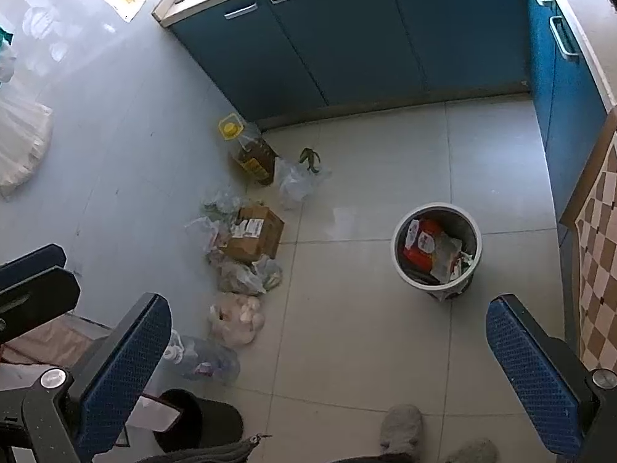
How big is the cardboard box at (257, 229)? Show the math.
Real span ≈ 22.3 cm
Edge pixels: (245, 262), (267, 207)
Apparent span = √((267 − 245)² + (262 − 207)²) = 59 px
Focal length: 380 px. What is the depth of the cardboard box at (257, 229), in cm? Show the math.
Distance = focal length × real span / apparent span = 380 × 22.3 / 59 = 143.6 cm
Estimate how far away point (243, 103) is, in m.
1.639
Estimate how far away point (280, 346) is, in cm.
126.1
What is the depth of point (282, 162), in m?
1.472
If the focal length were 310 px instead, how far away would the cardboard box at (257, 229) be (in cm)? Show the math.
Distance = focal length × real span / apparent span = 310 × 22.3 / 59 = 117.2 cm
